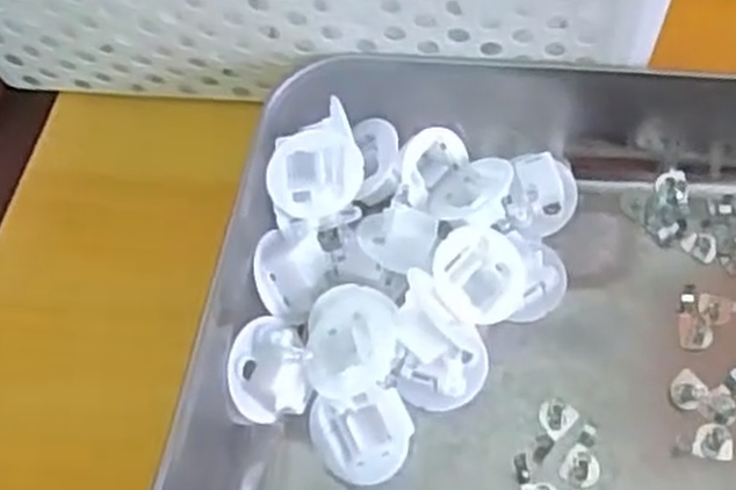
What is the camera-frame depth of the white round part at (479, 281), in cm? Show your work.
Edges: (479, 225), (479, 325)
Real size parallel to the image plane ≈ 3.4 cm
Size in the image = 325 − 225 = 100 px
Focal length ≈ 900 px
Depth = focal length × real size ÷ size in the image = 900 × 3.4 ÷ 100 = 30.6 cm
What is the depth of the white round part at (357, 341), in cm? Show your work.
Edges: (349, 284), (349, 399)
Real size parallel to the image plane ≈ 3.6 cm
Size in the image = 399 − 284 = 115 px
Depth = focal length × real size ÷ size in the image = 900 × 3.6 ÷ 115 = 28.2 cm
